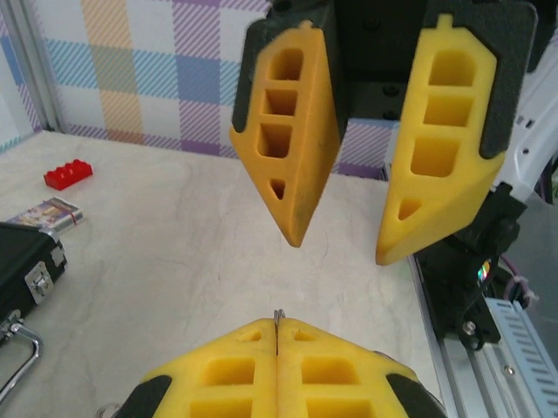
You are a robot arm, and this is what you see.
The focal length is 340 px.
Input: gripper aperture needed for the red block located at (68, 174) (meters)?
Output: 0.034m
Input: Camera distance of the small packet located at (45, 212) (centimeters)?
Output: 46.3cm
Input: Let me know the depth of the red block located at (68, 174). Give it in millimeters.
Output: 546mm
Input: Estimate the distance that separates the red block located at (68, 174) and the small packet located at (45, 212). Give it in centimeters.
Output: 10.4cm
